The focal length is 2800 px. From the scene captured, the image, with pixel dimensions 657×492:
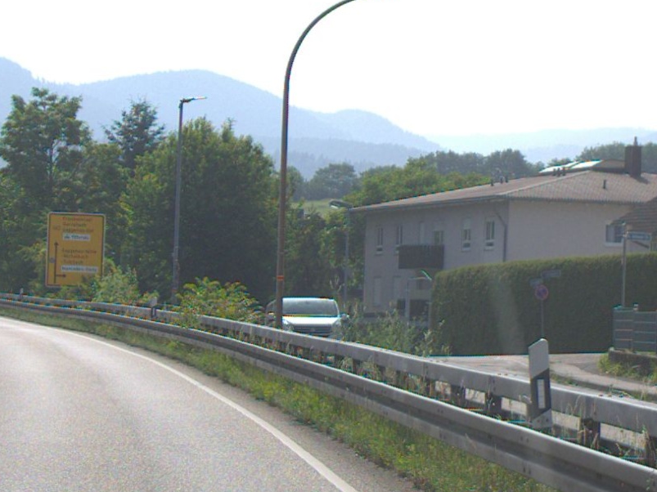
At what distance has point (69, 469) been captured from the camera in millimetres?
23365

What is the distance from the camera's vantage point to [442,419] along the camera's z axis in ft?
75.6

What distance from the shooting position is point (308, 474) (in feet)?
76.1

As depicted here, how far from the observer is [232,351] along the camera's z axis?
163 feet

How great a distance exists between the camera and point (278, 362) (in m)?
42.9

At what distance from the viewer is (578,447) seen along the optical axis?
16.6 meters

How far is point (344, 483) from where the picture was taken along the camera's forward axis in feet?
72.6

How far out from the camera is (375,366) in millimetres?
30630

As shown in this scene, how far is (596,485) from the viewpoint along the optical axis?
15.6 metres
